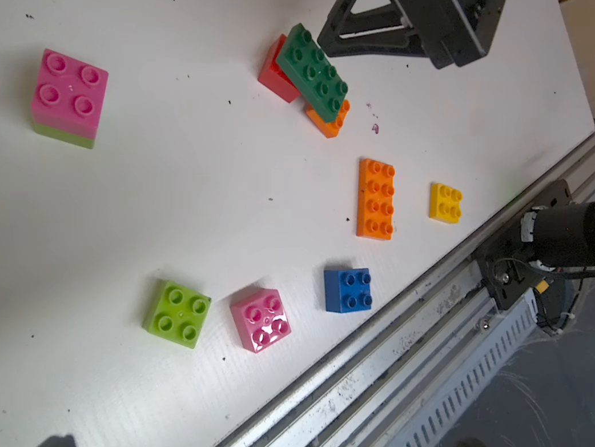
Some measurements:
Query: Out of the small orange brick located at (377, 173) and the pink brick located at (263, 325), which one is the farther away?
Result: The small orange brick
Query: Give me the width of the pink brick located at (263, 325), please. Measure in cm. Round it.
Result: 3 cm
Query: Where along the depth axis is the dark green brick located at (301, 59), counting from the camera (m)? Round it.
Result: 0.28 m
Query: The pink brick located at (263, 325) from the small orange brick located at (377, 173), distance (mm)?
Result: 162 mm
